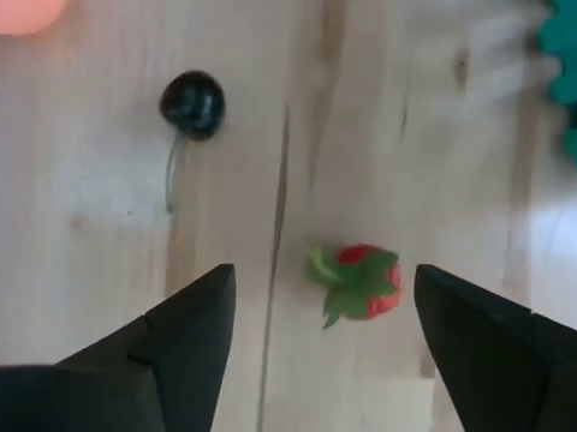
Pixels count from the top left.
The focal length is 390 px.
Input: How distant is the dark cherry at (192, 102) from the strawberry at (360, 282)?
Output: Approx. 92 millimeters
Input: Estimate how far from the lens the surface at (17, 309) is.
Output: Approx. 152 millimeters
Input: Camera-to-strawberry at (360, 282) range?
Output: Approx. 149 millimeters
